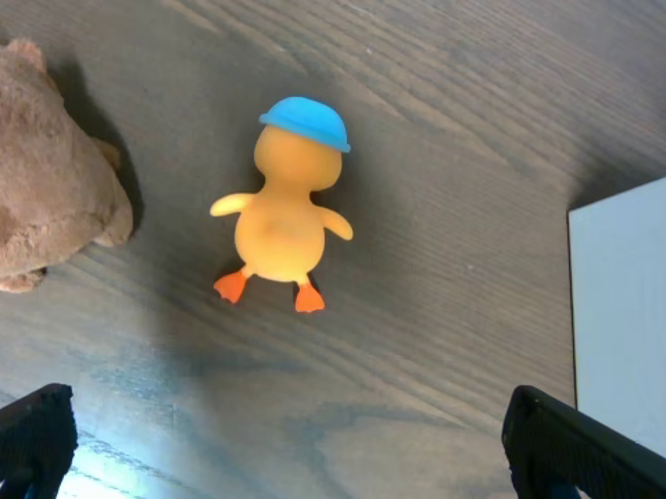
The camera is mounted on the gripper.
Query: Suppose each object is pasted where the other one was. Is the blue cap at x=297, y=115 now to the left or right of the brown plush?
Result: left
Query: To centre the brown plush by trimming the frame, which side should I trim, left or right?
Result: right
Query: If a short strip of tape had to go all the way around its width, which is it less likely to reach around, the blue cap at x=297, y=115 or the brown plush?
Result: the brown plush
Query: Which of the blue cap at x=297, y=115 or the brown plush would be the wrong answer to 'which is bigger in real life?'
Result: the blue cap
